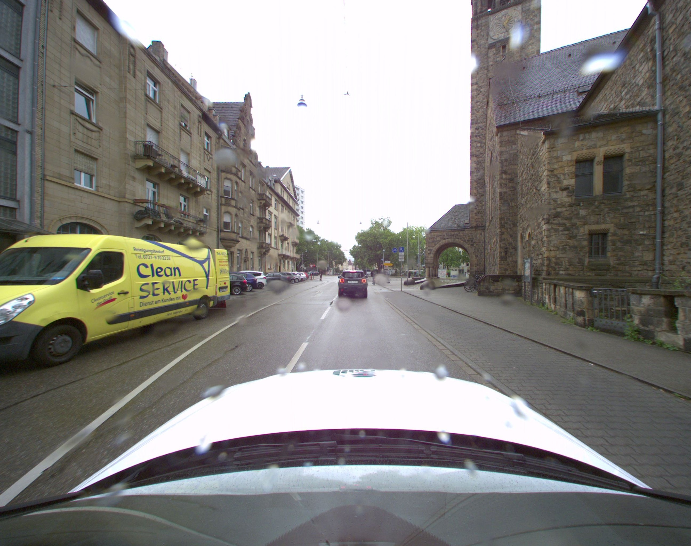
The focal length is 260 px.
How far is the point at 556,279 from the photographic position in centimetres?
912

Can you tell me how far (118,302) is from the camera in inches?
219

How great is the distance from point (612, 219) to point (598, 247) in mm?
2204

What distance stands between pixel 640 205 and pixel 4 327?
16.5 meters

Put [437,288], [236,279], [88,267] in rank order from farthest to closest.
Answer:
[437,288]
[236,279]
[88,267]

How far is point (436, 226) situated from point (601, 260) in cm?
2532

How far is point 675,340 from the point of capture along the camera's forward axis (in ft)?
15.5

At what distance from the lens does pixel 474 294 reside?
51.1 ft

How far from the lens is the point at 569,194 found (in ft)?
32.5

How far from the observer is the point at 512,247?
16373mm

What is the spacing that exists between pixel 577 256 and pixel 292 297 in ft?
45.2

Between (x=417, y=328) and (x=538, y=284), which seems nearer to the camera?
(x=417, y=328)

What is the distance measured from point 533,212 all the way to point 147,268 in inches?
596

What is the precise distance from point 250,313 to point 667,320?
36.0ft

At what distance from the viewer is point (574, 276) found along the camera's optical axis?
9.81 meters

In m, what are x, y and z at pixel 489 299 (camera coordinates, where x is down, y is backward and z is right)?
(1.38, -12.91, 6.96)

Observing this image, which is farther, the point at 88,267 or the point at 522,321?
the point at 522,321

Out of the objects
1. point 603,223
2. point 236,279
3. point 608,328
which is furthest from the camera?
point 236,279

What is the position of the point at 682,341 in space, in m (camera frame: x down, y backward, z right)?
(1.24, -4.62, 5.93)

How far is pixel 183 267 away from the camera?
25.7ft

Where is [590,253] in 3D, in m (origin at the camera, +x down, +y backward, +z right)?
(-0.74, -10.93, 10.16)

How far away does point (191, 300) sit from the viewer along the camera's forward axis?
8.10m

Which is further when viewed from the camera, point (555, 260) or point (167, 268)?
point (555, 260)
